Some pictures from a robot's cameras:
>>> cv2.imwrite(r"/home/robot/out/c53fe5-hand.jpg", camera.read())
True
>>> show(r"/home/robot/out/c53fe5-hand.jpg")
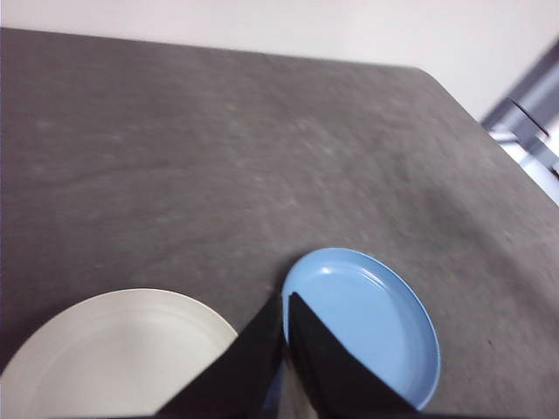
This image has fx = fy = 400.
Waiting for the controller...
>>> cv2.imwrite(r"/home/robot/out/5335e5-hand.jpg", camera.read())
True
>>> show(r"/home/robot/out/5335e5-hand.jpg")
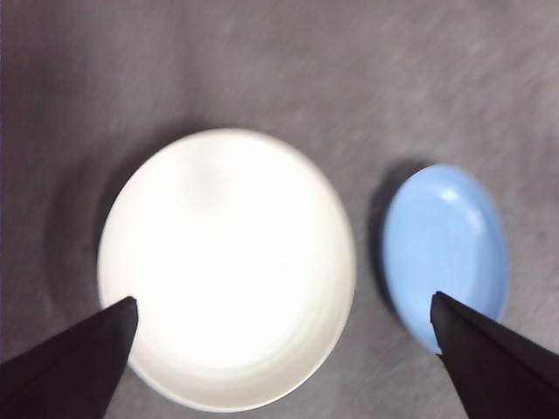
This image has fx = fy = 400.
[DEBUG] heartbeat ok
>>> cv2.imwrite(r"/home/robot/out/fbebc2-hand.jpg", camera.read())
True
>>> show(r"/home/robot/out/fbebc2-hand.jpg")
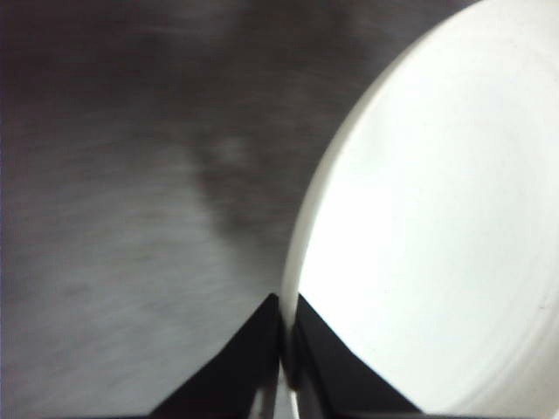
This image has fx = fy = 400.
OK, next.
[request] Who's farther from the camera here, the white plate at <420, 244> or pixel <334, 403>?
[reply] white plate at <420, 244>
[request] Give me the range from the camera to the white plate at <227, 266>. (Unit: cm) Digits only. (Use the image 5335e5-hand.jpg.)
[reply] 31.3
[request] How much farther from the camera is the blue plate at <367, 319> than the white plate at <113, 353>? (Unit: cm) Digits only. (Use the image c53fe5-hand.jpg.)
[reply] 12.6
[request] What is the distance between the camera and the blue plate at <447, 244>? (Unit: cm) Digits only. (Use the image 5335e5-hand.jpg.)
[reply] 44.8
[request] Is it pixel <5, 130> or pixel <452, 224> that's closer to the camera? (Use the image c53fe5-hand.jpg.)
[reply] pixel <5, 130>
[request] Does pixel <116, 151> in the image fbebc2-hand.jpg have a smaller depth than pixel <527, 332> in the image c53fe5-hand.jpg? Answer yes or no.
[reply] yes
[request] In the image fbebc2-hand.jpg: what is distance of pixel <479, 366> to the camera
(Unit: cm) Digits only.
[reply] 21.3
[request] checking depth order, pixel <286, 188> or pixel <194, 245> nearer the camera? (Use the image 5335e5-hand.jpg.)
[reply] pixel <194, 245>
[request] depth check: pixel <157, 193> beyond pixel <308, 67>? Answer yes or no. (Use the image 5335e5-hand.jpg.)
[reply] no
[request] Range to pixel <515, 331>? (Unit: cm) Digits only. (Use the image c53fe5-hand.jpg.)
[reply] 58.1
